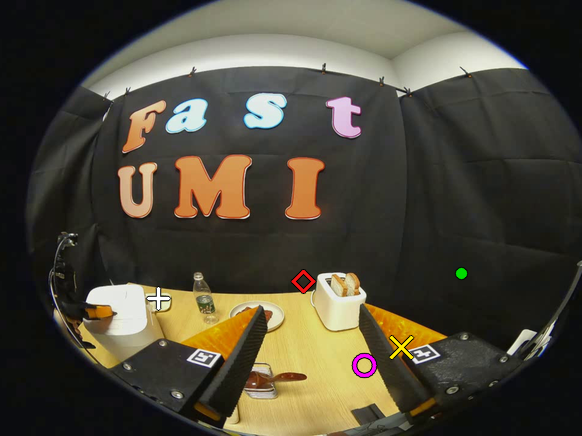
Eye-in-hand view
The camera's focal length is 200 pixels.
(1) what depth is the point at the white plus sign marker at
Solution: The camera sees the point at the white plus sign marker at a depth of 640mm.
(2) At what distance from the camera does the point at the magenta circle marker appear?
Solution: From the lens, the point at the magenta circle marker is about 335mm away.
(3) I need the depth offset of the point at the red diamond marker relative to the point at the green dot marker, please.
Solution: Relative to the point at the green dot marker, the point at the red diamond marker is further back by 365mm.
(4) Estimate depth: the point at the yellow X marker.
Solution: The scene depth at the point at the yellow X marker is 67mm.
